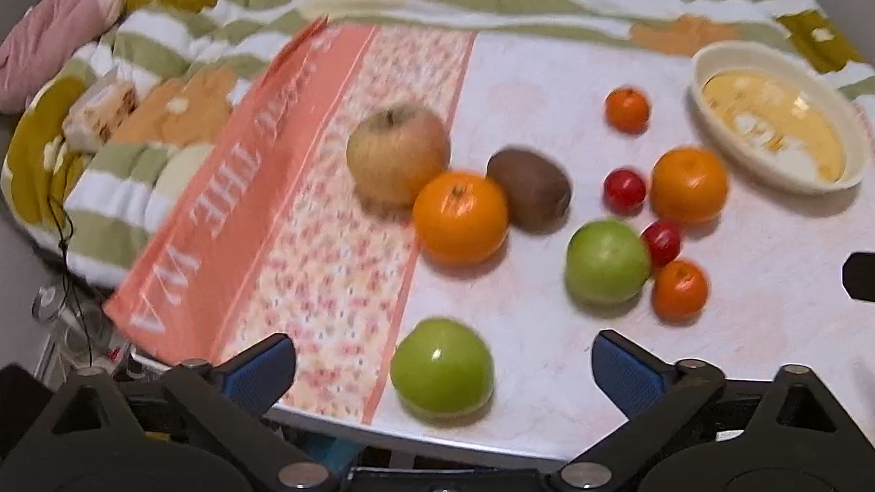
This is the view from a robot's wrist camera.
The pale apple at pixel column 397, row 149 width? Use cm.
7.4
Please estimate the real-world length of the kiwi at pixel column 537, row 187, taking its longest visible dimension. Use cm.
6.3
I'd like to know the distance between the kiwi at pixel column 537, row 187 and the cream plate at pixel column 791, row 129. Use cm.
28.6
